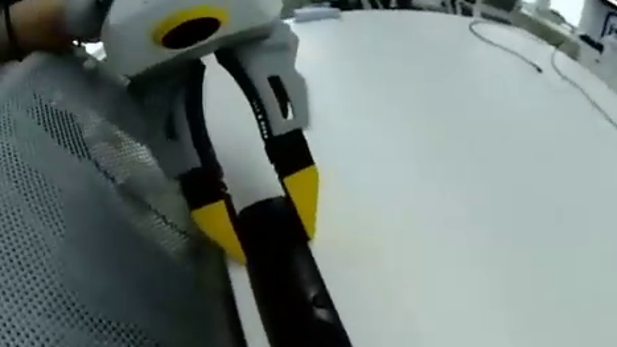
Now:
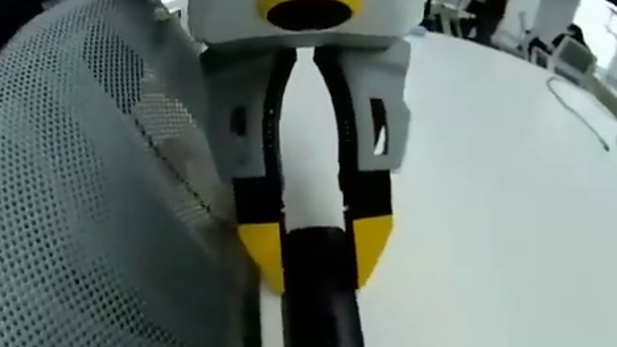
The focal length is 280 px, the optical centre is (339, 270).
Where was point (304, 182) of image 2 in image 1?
[249, 169]
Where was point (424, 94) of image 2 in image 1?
[347, 66]
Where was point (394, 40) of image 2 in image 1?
[272, 27]
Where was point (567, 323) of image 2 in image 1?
[533, 230]
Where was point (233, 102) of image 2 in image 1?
[163, 115]
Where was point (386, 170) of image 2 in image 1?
[297, 130]
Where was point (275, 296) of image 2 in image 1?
[240, 266]
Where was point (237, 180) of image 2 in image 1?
[181, 176]
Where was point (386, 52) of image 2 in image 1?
[269, 37]
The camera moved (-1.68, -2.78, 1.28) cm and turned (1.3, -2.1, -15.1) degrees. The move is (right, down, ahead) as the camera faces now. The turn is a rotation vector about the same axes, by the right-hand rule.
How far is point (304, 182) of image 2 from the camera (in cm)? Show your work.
Match in image 1: (249, 169)
Lens distortion: too large to triangulate
Estimated depth ≈ 20.6 cm
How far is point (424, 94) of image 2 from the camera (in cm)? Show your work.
Match in image 1: (347, 66)
Lens distortion: too large to triangulate
Estimated depth ≈ 29.5 cm
